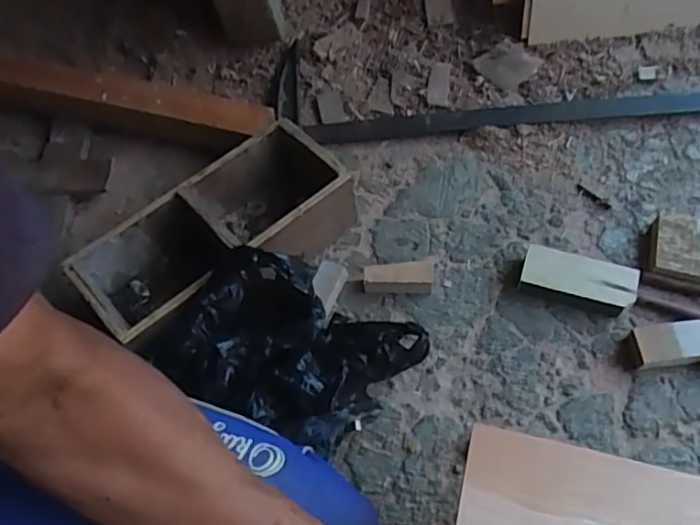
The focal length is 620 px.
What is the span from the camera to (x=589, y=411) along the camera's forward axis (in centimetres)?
64.6

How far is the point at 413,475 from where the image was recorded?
2.076 ft

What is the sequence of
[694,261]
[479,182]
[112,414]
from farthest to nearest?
[479,182]
[694,261]
[112,414]

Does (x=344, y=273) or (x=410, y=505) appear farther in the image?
(x=344, y=273)

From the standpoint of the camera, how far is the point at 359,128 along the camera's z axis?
85.1cm

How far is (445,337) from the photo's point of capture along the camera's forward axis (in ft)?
2.32

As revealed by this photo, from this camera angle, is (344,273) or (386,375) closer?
(386,375)

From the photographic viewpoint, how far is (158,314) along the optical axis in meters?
0.63

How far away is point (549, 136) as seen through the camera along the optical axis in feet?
2.69

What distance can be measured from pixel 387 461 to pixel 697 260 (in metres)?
0.42

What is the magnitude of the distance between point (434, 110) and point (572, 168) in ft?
0.67

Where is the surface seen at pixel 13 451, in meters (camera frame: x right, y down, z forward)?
(-0.183, 0.103, 0.351)

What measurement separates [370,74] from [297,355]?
0.45 m

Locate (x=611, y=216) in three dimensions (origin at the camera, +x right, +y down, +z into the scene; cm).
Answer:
(33.1, -5.8, 76.2)

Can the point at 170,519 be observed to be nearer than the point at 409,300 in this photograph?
Yes

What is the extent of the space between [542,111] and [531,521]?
55.6 centimetres

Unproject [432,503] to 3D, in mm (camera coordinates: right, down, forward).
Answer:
(84, 241, 618)

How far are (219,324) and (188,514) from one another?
0.975ft

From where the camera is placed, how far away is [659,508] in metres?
0.47

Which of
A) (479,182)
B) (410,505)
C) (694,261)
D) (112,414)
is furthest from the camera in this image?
(479,182)

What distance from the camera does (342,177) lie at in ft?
2.31

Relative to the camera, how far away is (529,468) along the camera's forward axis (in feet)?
1.60

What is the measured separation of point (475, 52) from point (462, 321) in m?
0.43
